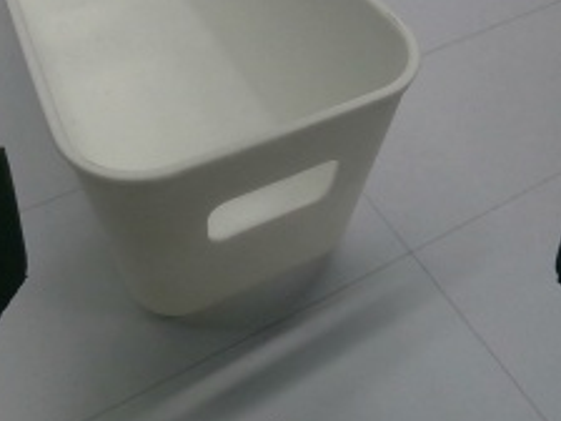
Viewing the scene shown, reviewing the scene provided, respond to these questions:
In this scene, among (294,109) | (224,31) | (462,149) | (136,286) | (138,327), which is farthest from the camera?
(224,31)

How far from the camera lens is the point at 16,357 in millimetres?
187

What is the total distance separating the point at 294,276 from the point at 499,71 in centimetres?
16.2

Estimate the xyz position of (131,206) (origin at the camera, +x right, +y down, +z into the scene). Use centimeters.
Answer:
(-3.5, -0.1, 12.6)

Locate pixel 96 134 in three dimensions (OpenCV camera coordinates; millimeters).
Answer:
(-84, -35, 244)

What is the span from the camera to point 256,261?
18.4 centimetres

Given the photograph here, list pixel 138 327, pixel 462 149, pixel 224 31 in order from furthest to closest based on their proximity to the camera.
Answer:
pixel 224 31 → pixel 462 149 → pixel 138 327

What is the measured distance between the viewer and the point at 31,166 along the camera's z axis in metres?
0.234

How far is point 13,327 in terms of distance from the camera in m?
0.193

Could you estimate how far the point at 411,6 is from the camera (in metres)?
0.312

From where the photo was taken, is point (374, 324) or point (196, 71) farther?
point (196, 71)

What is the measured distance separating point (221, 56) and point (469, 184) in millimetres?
134

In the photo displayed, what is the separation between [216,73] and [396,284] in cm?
13.6

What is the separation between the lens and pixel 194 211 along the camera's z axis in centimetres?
13.5

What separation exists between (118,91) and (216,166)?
15.8cm

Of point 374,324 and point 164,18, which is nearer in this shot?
point 374,324

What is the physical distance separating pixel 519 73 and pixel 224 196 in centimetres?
21.1

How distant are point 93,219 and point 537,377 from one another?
17.8cm

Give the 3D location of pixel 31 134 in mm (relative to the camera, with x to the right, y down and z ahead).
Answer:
(-115, -35, 244)

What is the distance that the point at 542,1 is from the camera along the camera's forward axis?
1.049 ft

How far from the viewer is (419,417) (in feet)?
0.602

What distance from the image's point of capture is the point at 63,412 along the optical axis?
177mm

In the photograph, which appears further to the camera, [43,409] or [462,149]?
[462,149]
